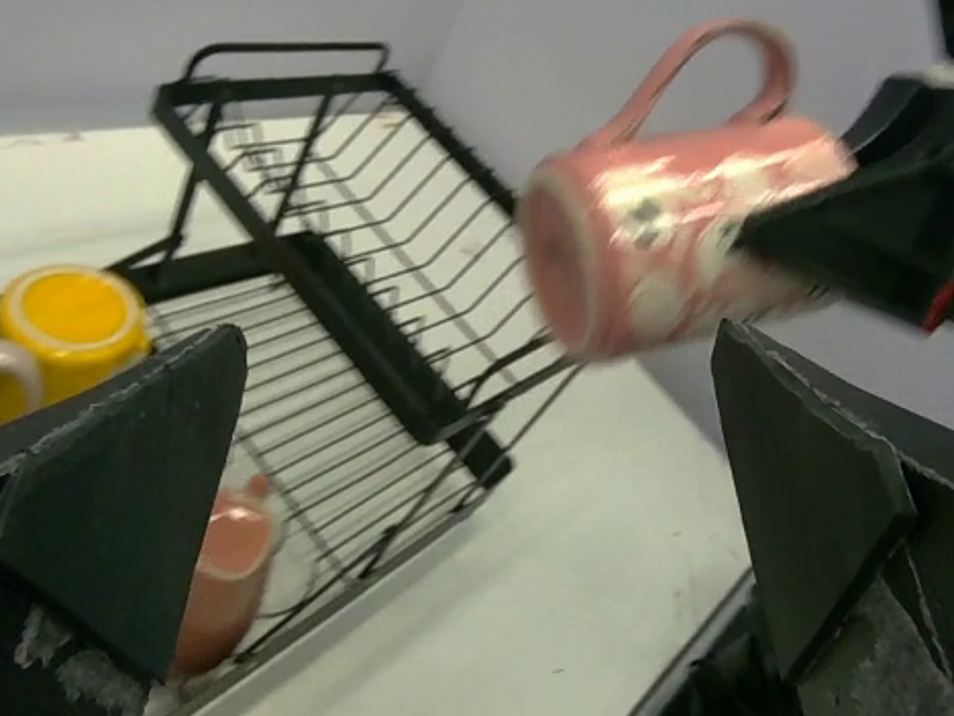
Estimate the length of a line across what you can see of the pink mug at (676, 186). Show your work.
Actual span ≈ 12.9 cm
Edges: (522, 226), (840, 145)
Span in pixels = √((840 - 522)² + (226 - 145)²) = 328 px
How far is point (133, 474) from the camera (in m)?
0.105
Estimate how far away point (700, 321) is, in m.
0.290
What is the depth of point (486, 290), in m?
0.891
